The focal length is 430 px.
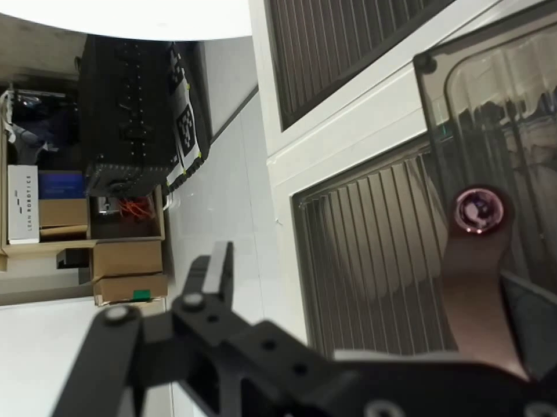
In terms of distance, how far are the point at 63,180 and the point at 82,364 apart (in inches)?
84.94

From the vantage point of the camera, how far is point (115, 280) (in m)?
2.024

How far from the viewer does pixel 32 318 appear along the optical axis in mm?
2108

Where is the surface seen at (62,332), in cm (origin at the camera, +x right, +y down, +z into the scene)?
(-111.1, 63.7, 216.3)

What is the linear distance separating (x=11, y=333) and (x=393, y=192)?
7.681ft

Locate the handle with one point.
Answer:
(473,300)

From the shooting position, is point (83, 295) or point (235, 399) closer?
point (235, 399)

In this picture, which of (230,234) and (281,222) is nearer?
(281,222)

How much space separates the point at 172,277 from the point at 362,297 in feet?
6.647

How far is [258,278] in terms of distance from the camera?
1.439 meters

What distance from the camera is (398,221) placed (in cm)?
27.2

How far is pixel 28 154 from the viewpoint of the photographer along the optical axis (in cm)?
204.4

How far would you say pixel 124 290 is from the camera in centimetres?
203.8

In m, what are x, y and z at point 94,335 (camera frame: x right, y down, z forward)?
(-0.044, 0.030, 0.101)

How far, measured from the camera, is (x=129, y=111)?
1.777 m

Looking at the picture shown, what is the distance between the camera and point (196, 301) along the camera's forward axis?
0.373 ft

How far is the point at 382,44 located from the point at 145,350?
23.7 cm

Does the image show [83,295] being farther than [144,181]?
Yes
